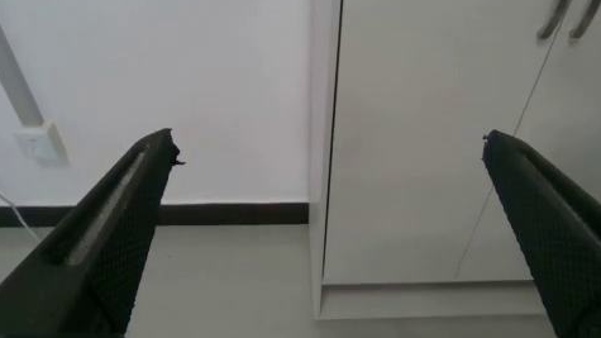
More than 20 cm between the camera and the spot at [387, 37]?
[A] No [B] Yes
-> [B]
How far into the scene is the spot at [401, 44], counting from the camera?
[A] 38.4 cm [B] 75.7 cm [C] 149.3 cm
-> [A]
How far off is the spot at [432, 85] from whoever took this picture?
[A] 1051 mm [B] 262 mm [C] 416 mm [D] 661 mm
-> [C]
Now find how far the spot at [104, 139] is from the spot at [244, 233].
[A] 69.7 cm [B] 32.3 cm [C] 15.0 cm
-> [B]
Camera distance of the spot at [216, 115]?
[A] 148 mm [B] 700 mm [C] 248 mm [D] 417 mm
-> [B]
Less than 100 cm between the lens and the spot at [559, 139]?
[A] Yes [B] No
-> [A]
